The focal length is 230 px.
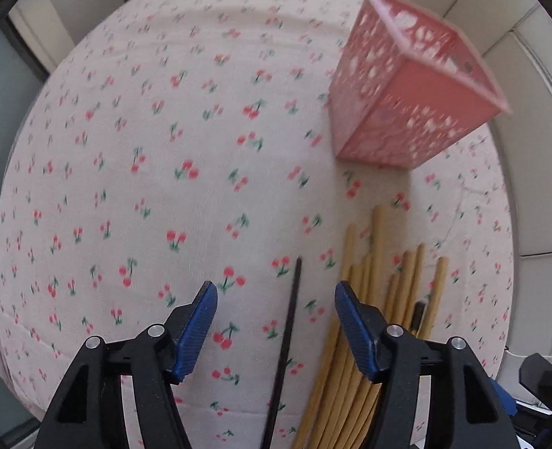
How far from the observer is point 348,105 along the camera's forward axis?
0.124 m

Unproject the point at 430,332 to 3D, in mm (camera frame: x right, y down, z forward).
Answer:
(124, 86, 140)

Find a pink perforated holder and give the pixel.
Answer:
(409, 102)

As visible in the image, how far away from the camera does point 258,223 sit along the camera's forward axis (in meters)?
0.142

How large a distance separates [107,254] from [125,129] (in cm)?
9.6

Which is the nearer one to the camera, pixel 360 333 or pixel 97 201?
pixel 360 333

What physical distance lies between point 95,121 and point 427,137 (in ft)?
0.827

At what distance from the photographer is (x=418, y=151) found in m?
0.128

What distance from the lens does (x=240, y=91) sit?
0.156 metres

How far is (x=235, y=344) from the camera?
0.420 ft

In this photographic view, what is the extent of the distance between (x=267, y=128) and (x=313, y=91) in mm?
54

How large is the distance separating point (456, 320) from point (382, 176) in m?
0.145

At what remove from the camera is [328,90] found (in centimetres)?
16.5

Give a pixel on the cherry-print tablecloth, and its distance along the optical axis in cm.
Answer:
(147,152), 14.1 cm

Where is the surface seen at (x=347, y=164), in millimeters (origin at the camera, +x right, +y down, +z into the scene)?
(50, -43, 155)

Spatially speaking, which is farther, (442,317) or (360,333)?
(442,317)

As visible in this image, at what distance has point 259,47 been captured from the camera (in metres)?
0.167

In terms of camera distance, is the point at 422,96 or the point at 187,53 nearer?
the point at 422,96

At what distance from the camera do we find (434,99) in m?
0.076
